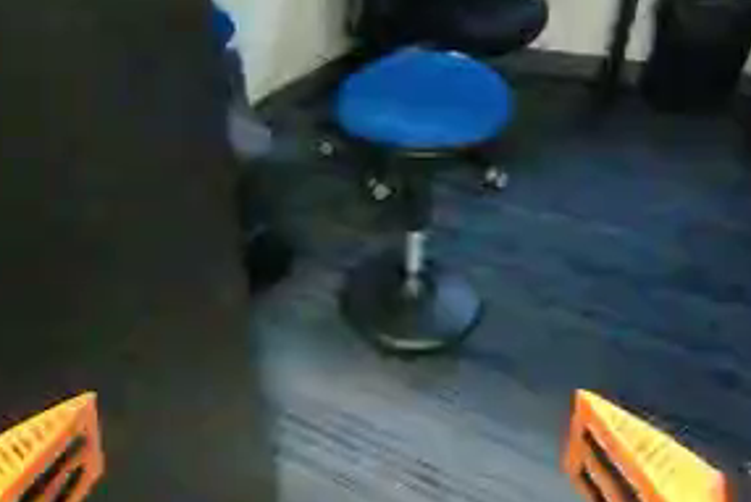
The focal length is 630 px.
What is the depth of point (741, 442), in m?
1.160
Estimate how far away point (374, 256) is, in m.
1.703
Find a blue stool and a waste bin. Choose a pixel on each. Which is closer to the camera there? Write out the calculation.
Blue stool: pixel (421, 103), depth ≈ 111.7 cm
Waste bin: pixel (705, 43), depth ≈ 230.3 cm
Comparison: 111.7 < 230.3
Closer: blue stool
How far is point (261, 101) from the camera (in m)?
2.555
